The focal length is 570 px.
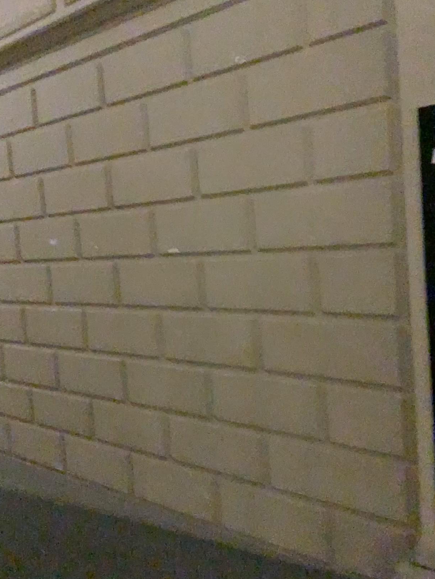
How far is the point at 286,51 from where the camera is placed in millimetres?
2402

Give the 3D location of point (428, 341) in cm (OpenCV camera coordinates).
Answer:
(74, 18, 201)

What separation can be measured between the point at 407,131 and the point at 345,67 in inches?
15.1

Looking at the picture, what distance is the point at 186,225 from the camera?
2.88 meters

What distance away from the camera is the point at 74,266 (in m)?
3.52

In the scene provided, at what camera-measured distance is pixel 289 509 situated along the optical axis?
8.76 ft

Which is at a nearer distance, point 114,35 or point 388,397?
point 388,397

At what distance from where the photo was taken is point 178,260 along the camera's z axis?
2940 mm

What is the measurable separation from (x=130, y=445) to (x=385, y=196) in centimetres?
207

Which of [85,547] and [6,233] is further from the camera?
[6,233]

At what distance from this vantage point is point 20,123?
3.74 meters

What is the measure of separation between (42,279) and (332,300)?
2.13 meters

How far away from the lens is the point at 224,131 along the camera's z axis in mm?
2663

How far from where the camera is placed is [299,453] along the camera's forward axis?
102 inches

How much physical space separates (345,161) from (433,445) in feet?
3.70

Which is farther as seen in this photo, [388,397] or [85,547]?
[85,547]

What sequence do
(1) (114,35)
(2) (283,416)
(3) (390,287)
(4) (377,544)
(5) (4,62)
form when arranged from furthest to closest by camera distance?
(5) (4,62) → (1) (114,35) → (2) (283,416) → (4) (377,544) → (3) (390,287)

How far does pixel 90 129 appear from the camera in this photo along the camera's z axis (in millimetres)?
3291

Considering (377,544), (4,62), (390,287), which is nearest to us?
(390,287)

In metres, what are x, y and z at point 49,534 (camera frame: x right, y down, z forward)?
(-0.99, 1.44, 3.42)

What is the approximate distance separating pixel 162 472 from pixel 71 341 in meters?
1.02

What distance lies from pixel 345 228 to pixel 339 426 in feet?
2.76

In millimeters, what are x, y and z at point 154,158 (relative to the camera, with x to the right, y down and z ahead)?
(-331, -690, 2978)
